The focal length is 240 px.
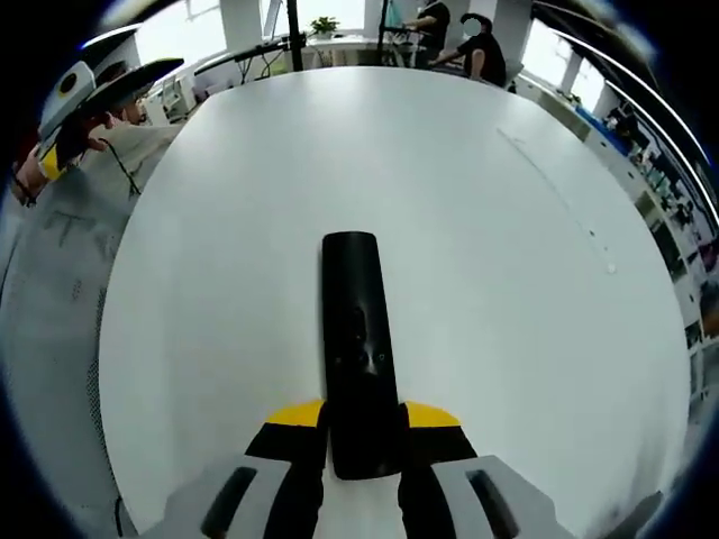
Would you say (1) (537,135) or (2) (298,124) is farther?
(1) (537,135)

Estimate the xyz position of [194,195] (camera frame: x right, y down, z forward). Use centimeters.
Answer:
(-18.2, -10.0, 19.9)

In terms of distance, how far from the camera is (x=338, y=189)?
19.9cm

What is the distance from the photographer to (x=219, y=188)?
0.202 metres

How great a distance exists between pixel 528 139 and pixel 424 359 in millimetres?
462

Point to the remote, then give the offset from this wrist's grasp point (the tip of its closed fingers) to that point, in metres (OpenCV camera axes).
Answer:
(360, 348), offset (-0.012, -0.025, -0.011)

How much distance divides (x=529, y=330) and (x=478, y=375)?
0.060 metres

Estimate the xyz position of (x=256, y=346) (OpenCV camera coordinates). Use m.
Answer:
(-0.067, 0.038, 0.138)

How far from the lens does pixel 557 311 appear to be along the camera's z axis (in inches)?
6.04

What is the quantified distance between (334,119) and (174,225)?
9.54 inches

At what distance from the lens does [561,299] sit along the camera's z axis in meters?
0.159

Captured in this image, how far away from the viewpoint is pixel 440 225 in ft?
0.605

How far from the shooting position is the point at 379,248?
17.2cm

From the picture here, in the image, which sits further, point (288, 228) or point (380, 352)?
point (288, 228)

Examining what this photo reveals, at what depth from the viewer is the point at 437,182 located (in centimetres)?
20.9

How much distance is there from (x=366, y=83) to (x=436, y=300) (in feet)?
1.577

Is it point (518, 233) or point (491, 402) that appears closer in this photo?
point (491, 402)

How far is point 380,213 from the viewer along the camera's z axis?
18.7 cm
